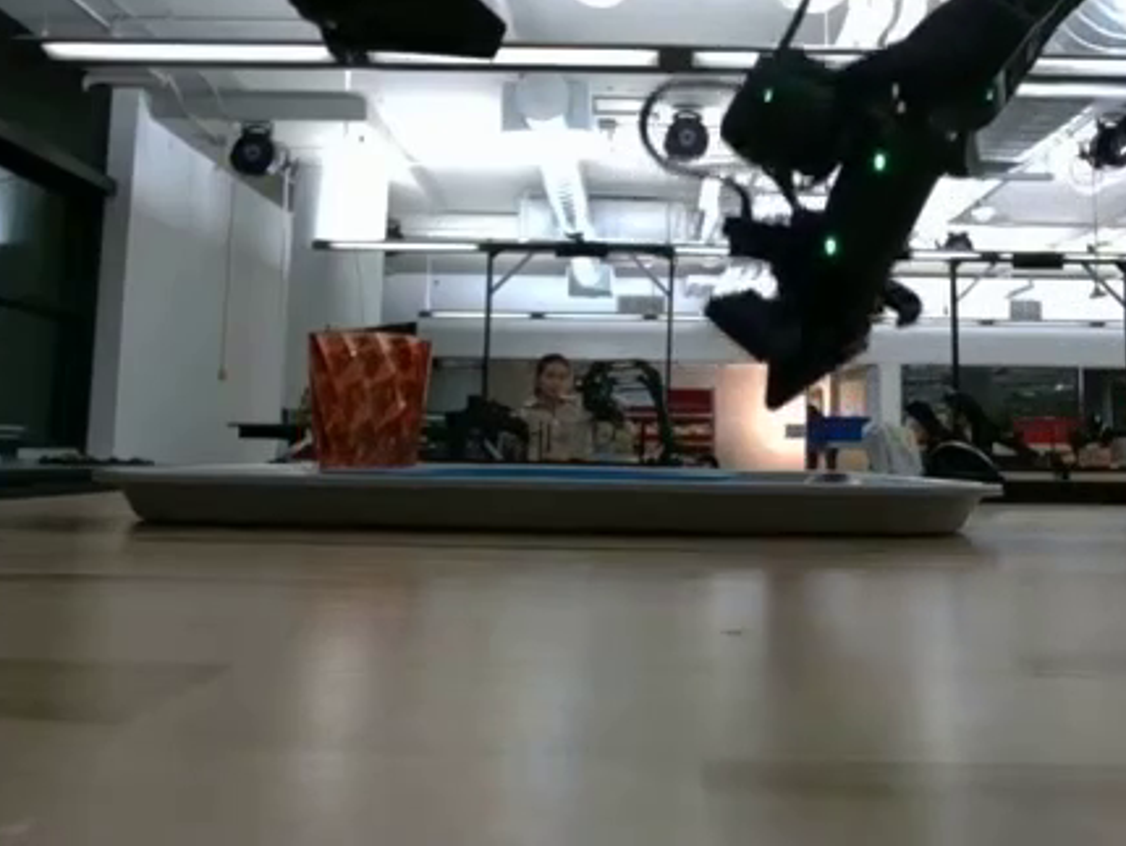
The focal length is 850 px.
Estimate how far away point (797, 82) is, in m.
0.528
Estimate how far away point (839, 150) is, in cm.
53.6
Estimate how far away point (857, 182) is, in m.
0.509
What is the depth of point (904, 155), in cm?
48.9
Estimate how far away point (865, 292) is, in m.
0.538
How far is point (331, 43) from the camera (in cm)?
48.6
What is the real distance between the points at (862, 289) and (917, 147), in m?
0.092
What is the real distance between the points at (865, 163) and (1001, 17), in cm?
10.5
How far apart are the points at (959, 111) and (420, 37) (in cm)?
30.7
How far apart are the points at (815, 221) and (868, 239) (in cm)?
3.8
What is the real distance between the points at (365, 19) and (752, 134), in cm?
23.8
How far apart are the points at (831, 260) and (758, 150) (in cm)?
8.7
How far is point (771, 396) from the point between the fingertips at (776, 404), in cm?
1.0
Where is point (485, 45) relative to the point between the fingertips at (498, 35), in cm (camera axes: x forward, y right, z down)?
1.0, -0.9, 0.2
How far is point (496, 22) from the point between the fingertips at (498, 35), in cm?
1.7
